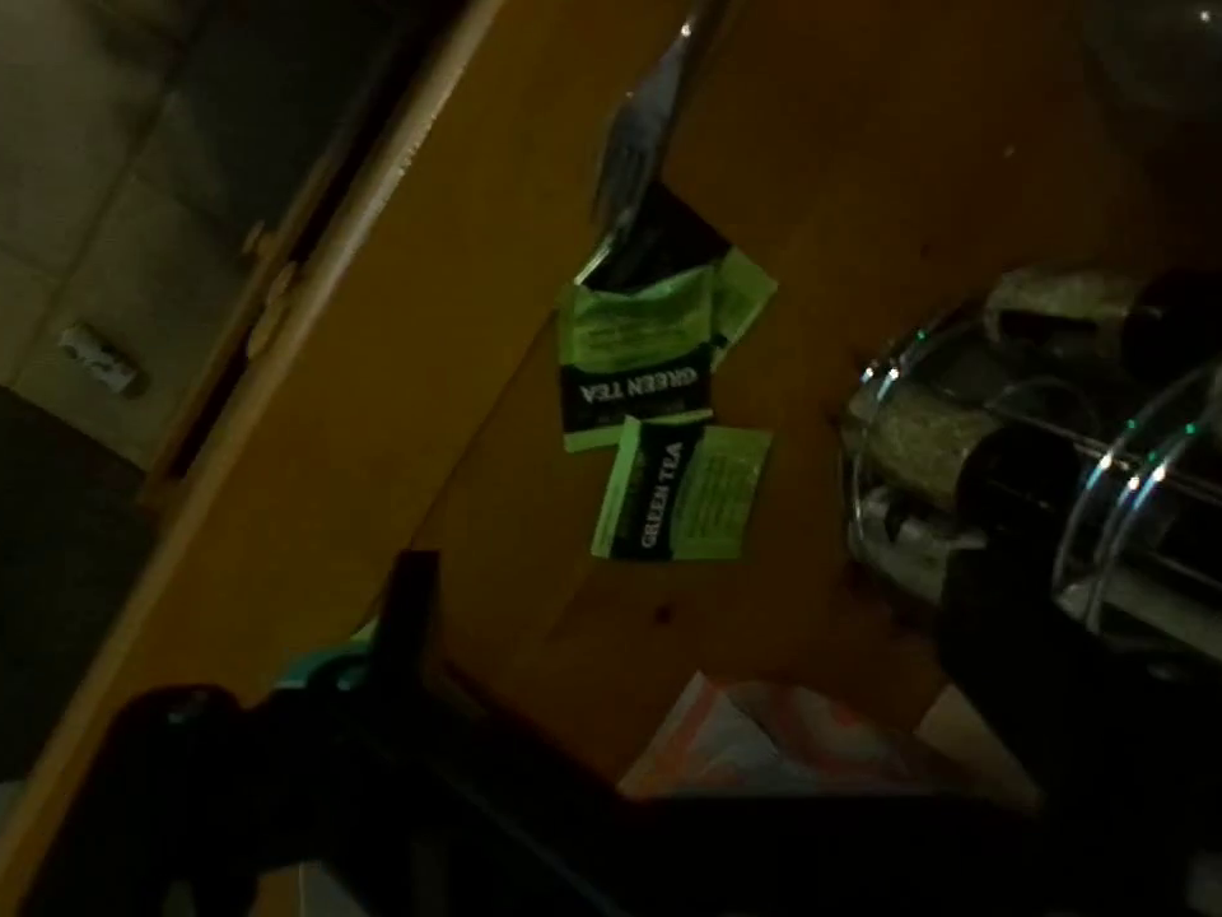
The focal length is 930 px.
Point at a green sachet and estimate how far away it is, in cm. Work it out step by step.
Location: (685, 475)
Opposite edges: (673, 559), (690, 423)
Span in pixels = √((690 - 673)² + (559 - 423)²) = 137 px
Physical span ≈ 6.6 cm
Depth = focal length · physical span / span in pixels = 930 · 6.6 / 137 = 44.8 cm
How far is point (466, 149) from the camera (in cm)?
35.1
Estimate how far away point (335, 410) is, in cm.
37.5
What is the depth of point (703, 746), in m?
0.435
